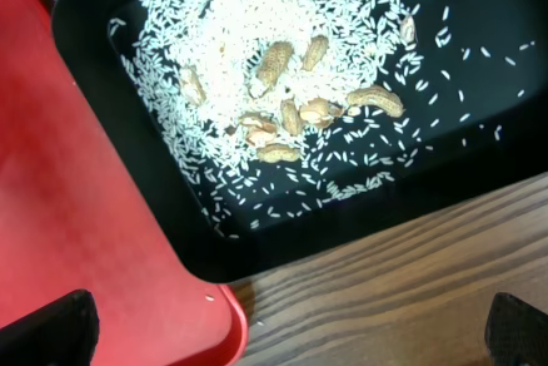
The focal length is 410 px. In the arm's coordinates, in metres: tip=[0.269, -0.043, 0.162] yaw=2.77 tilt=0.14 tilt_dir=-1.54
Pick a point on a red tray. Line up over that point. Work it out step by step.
Red tray: pixel (38, 230)
Spot straight below the gripper: (307, 138)
Error right in the image ≈ -0.196 m
Error up in the image ≈ -0.074 m
Image right, in the arm's axes = (cos(yaw), sin(yaw)) = (cos(2.77), sin(2.77)) = (-0.932, 0.363)
Image up, in the arm's axes = (-sin(yaw), cos(yaw)) = (-0.363, -0.932)
Move = error right * image right + error up * image up = -0.196 * (-0.932, 0.363) + (-0.074) * (-0.363, -0.932) = (0.210, -0.002) m
Target = tip + move = (0.269, -0.043) + (0.210, -0.002) = (0.479, -0.045) m
Length of the move = sqrt(0.210^2 + (-0.002)^2) = 0.210 m
Lined up to begin with (within 0.02 m)? 0.210 >= 0.02, so no
